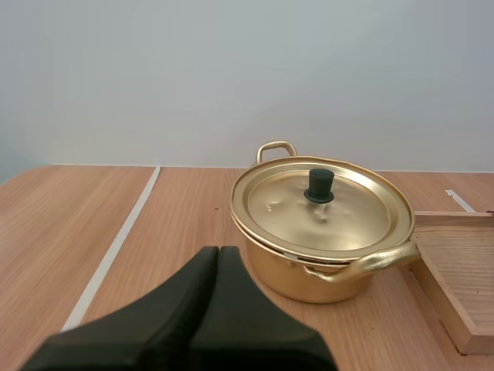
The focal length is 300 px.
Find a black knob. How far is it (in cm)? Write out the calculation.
Location: (319, 186)
Opposite edges: (318, 203), (320, 168)
Apparent size = √((320 - 318)² + (203 - 168)²) = 35 px
Actual size ≈ 3.3 cm
Depth = focal length · actual size / apparent size = 300 · 3.3 / 35 = 28.3 cm
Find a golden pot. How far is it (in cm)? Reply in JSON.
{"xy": [320, 232], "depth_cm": 24.5}
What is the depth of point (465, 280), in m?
0.285
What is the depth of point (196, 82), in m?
0.424
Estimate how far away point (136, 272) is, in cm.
29.8
